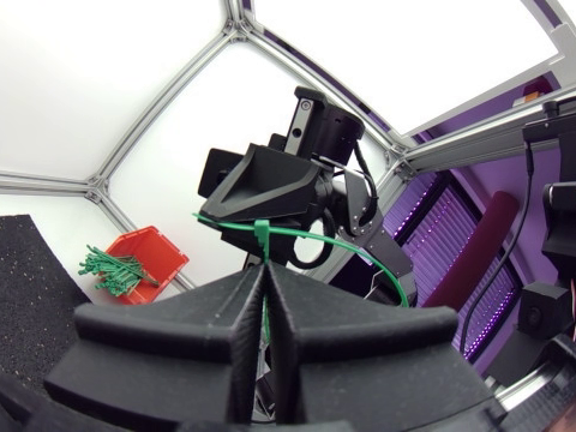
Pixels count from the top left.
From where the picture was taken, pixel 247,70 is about 781 mm away.
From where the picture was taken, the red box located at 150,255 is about 671 mm away.
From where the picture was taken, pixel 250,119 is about 792 mm away.
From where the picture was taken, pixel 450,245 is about 2582 mm away.
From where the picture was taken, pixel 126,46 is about 473 mm away.
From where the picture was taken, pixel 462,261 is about 2158 mm away.
